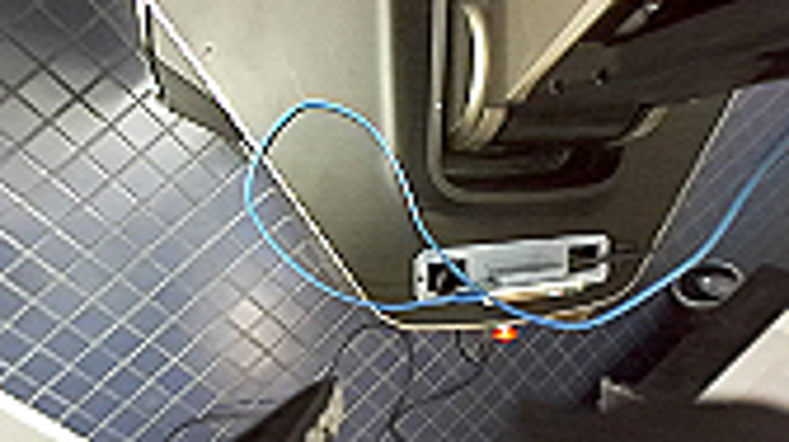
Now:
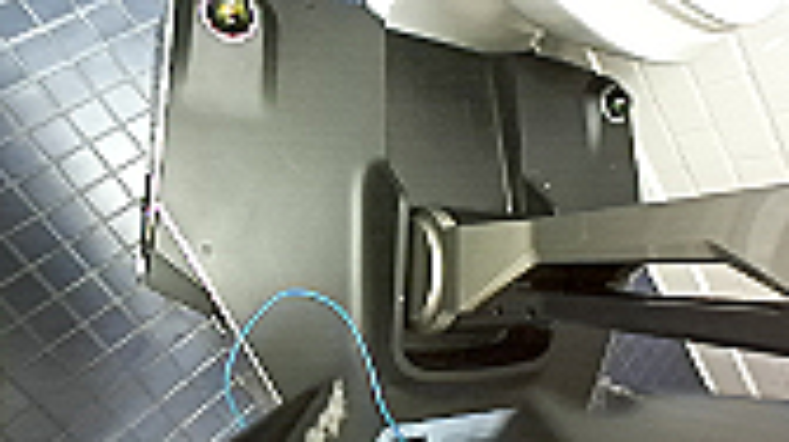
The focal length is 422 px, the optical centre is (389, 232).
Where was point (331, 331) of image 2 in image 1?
[359, 149]
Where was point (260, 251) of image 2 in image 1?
[272, 56]
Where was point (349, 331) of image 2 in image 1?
[381, 149]
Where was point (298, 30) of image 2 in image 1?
out of view
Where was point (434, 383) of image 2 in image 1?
[479, 207]
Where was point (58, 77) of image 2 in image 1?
out of view
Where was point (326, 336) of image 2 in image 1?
[355, 155]
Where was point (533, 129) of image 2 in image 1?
out of view
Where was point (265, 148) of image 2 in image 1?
out of view
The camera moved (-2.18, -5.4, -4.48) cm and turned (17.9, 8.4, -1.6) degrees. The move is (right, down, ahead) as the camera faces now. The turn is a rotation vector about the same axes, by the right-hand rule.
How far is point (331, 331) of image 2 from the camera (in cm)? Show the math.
Same point in image 1: (359, 149)
Lens distortion: small
With the camera's turn undone = (359, 149) rotated by (-17.9, -8.4, 1.6) degrees = (296, 280)
Shift in y = 280 − 331 = -51 px
Pixels from centre = 280 − 232 = 48 px
Depth = (focal length × move down − pixels from centre × move ahead) / shift = (422 × (-5.4) − 48 × (-4.48)) / (-51) = (-2278.8 − (-215.04)) / (-51) = -2063.76 / (-51) = 40.5 cm
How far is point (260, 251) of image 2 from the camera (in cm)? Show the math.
Same point in image 1: (272, 56)
Lens distortion: small
With the camera's turn undone = (272, 56) rotated by (-17.9, -8.4, 1.6) degrees = (217, 188)
Shift in y = 188 − 251 = -63 px
Pixels from centre = 188 − 232 = -44 px
Depth = (focal length × move down − pixels from centre × move ahead) / shift = (422 × (-5.4) − (-44) × (-4.48)) / (-63) = (-2278.8 − 197.12) / (-63) = -2475.92 / (-63) = 39.3 cm
